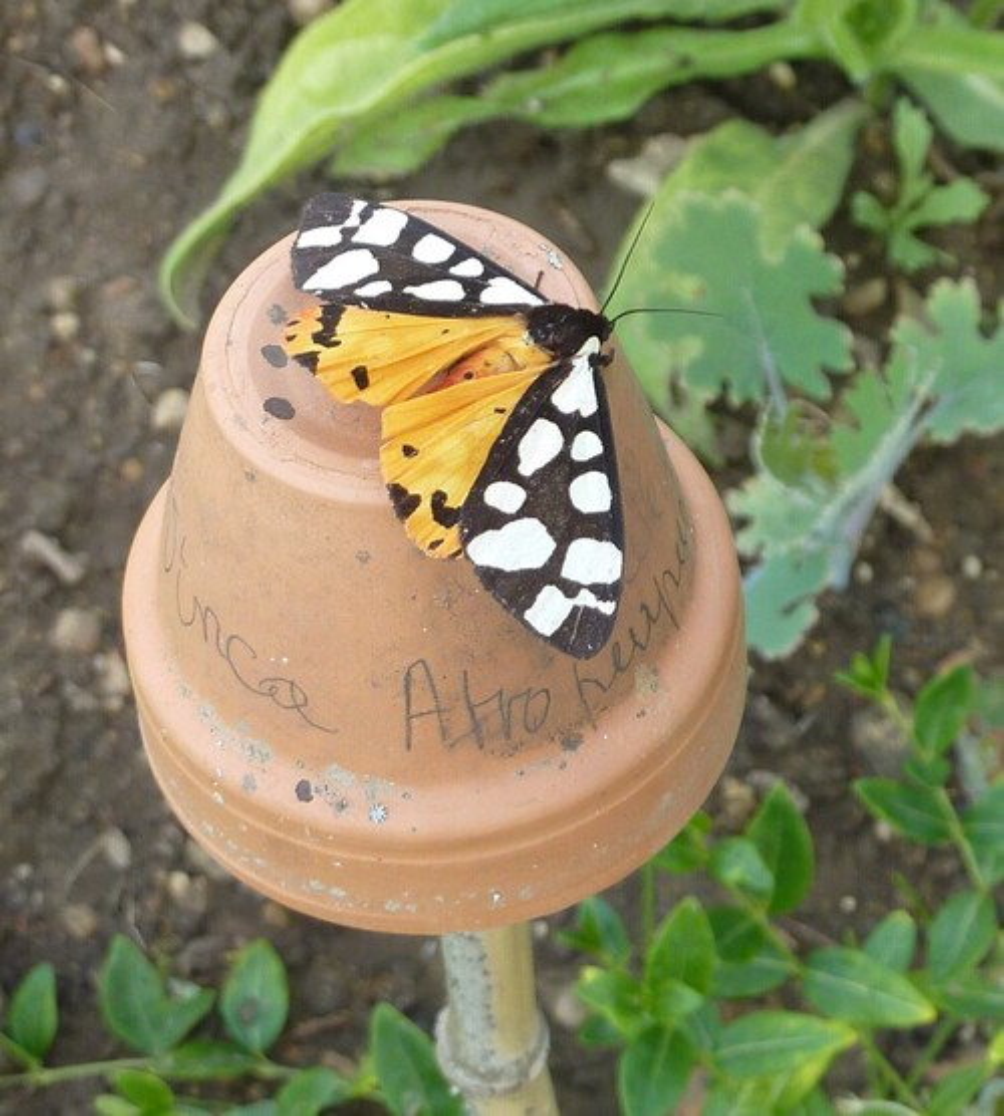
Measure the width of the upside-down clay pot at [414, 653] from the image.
55 millimetres
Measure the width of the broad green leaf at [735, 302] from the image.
34 millimetres
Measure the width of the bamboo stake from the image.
12 millimetres
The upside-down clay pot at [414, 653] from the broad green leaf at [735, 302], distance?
152 millimetres
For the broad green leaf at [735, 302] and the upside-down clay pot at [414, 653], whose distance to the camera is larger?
the broad green leaf
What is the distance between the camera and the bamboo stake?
268 millimetres
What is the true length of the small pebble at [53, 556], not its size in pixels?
11 millimetres
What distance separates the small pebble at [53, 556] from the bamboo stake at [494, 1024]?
134 millimetres
